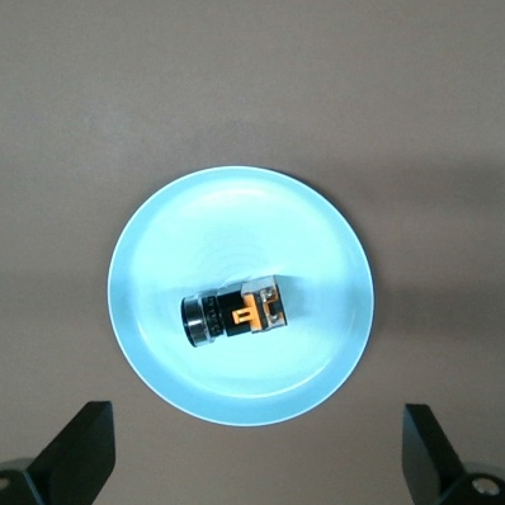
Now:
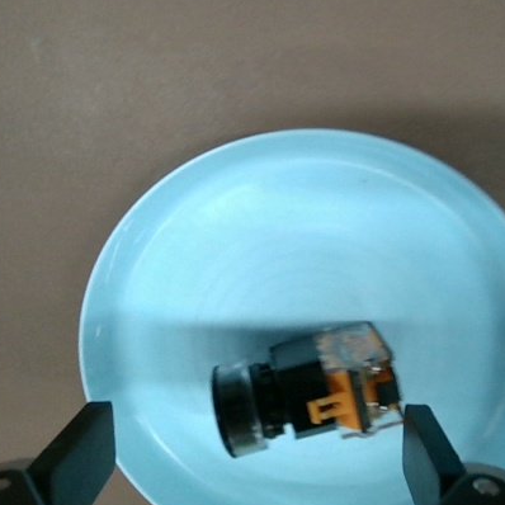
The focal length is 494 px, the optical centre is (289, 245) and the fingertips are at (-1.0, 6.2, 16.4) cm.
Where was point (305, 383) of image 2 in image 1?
[231, 302]
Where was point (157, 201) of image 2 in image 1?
[152, 206]
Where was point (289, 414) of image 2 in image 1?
[223, 319]
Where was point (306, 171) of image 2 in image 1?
[237, 189]
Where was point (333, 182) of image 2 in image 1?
[253, 195]
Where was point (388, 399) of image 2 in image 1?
[276, 311]
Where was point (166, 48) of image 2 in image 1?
[160, 122]
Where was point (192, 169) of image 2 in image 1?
[172, 188]
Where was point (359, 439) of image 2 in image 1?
[262, 333]
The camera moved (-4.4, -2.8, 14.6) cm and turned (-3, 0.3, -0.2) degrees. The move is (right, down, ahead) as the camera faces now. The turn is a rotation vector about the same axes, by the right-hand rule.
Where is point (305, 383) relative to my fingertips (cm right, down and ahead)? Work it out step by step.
Same point in image 1: (231, 302)
Lens distortion: small
Corrected for the turn = (231, 302) rotated by (3, -0.3, 0.2) degrees = (228, 276)
Disparity in y = 276 - 383 = -107 px
Pixels from centre = 276 - 245 = 31 px
Depth = (focal length × move down - pixels from centre × move ahead) / disparity = (494 × (-2.8) - 31 × 14.6) / (-107) = (-1383.2 - 452.6) / (-107) = -1835.8 / (-107) = 17.2 cm
Right of the camera = (x - centre x) × depth / focal length = (305 - 289) × 17.2 / 494 = 0.6 cm
Down from the camera = (y - centre y) × depth / focal length = (383 - 245) × 17.2 / 494 = 4.8 cm
Offset = (right, down, depth) - fingertips = (0.6, 4.8, 17.2) - (-1.0, 6.2, 16.4) = (1.6, -1.4, 0.8) cm
Between the fingers? maybe
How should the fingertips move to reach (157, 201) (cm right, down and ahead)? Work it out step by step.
Same point in image 1: (152, 206)
Lens distortion: small
Corrected for the turn = (152, 206) rotated by (3, -0.3, 0.2) degrees = (149, 179)
Disparity in y = 179 - 201 = -22 px
Pixels from centre = 179 - 245 = -66 px
Depth = (focal length × move down - pixels from centre × move ahead) / disparity = (494 × (-2.8) - (-66) × 14.6) / (-22) = (-1383.2 - (-963.6)) / (-22) = -419.6 / (-22) = 19.1 cm
Right of the camera = (x - centre x) × depth / focal length = (157 - 289) × 19.1 / 494 = -5.1 cm
Down from the camera = (y - centre y) × depth / focal length = (201 - 245) × 19.1 / 494 = -1.7 cm
Offset = (right, down, depth) - fingertips = (-5.1, -1.7, 19.1) - (-1.0, 6.2, 16.4) = (-4.1, -7.9, 2.7) cm
Between the fingers? no
